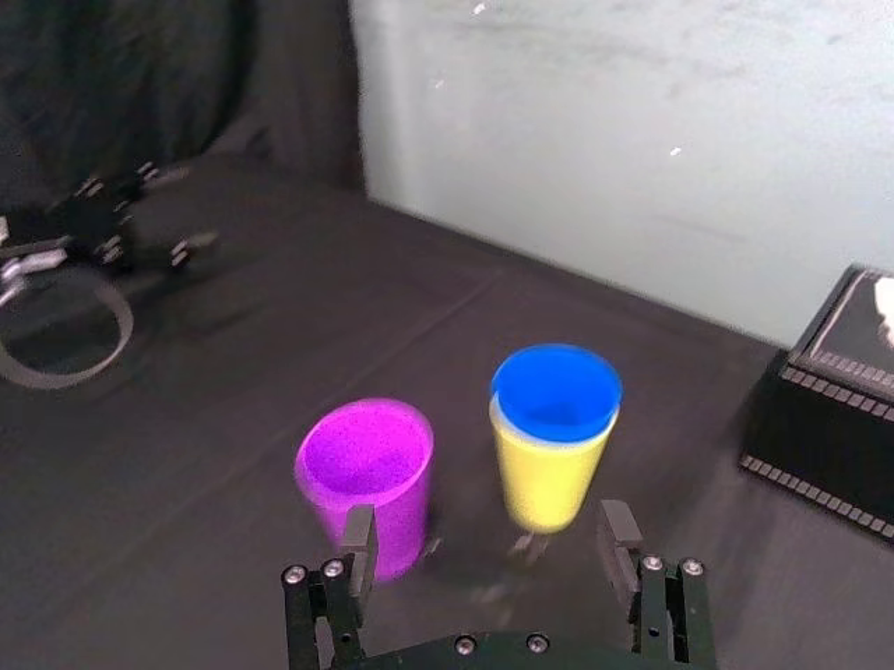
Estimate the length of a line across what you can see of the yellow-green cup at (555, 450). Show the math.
Physical size ≈ 10.9 cm
Edge pixels: (555, 345), (555, 532)
Size in the image = 532 - 345 = 187 px
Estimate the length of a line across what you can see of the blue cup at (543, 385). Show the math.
Physical size ≈ 6.4 cm
Edge pixels: (502, 365), (612, 420)
Size in the image = √((612 - 502)² + (420 - 365)²) = 123 px
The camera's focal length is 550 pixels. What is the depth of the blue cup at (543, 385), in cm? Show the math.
Depth = focal length × physical size / size in the image = 550 × 6.4 / 123 = 28.6 cm
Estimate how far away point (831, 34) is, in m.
0.53
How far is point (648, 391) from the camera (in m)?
0.41
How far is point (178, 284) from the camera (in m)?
0.55
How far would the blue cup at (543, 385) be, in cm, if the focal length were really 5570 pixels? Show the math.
Depth = focal length × physical size / size in the image = 5570 × 6.4 / 123 = 289.8 cm
